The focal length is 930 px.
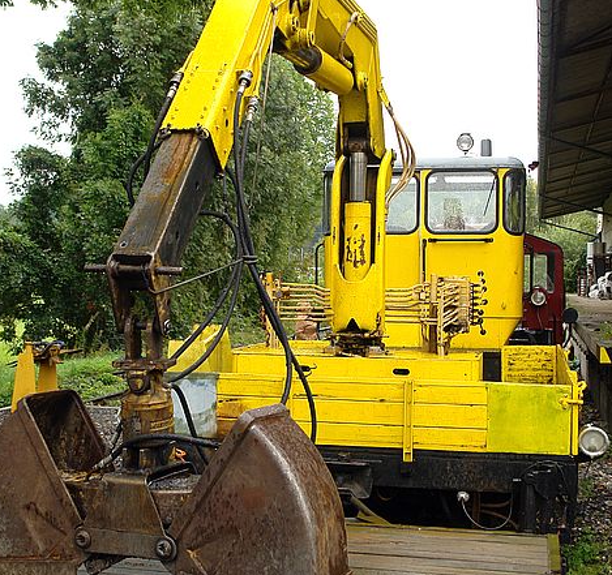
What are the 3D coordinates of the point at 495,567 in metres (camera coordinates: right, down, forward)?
(0.88, 1.31, 4.31)

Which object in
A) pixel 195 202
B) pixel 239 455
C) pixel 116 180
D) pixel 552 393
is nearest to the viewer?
pixel 239 455

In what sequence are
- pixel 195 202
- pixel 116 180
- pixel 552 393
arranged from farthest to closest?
pixel 116 180
pixel 552 393
pixel 195 202

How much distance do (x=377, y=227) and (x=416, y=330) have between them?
6.70 ft

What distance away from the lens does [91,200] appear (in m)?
21.2

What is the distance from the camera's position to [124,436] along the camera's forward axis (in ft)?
11.3

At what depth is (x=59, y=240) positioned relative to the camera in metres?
23.4

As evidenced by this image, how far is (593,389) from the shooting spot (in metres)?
15.0

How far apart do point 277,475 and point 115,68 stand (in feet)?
70.5

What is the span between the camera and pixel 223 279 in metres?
22.1

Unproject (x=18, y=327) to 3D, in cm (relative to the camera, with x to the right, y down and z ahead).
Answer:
(-1013, 143, 3272)

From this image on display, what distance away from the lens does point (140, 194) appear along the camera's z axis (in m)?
3.69

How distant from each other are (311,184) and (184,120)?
2532cm

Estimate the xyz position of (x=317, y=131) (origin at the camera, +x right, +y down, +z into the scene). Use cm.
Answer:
(47, -624, 3712)

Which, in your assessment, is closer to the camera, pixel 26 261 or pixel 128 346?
pixel 128 346

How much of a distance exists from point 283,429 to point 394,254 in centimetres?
606

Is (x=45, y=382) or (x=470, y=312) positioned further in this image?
(x=470, y=312)

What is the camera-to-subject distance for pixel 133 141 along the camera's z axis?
2133cm

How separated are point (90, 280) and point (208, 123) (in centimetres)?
1917

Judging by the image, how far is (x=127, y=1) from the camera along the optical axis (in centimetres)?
1316

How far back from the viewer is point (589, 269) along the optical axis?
3321cm

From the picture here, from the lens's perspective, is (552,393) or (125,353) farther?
(552,393)

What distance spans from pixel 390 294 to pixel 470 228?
2.12m
